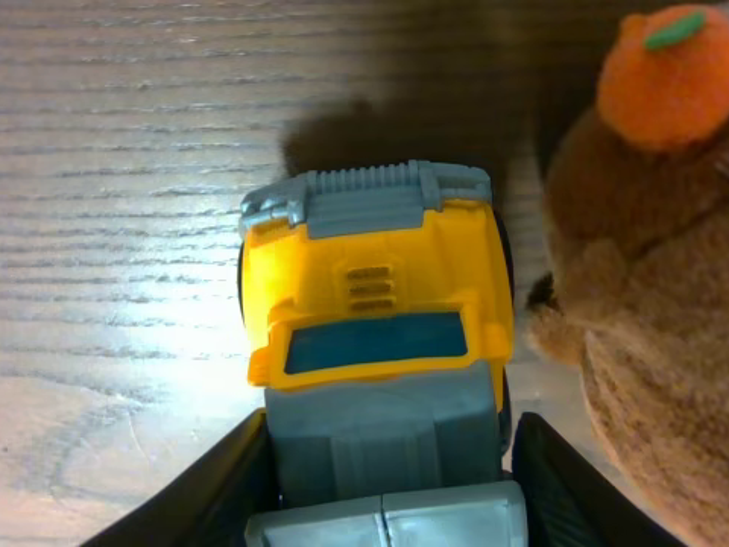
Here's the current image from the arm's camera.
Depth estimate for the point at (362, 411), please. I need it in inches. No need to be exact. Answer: 3 in
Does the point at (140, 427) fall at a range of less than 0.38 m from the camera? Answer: Yes
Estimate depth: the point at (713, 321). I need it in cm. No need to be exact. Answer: 8 cm
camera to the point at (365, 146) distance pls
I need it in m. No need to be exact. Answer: 0.13 m
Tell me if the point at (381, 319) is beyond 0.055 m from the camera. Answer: Yes
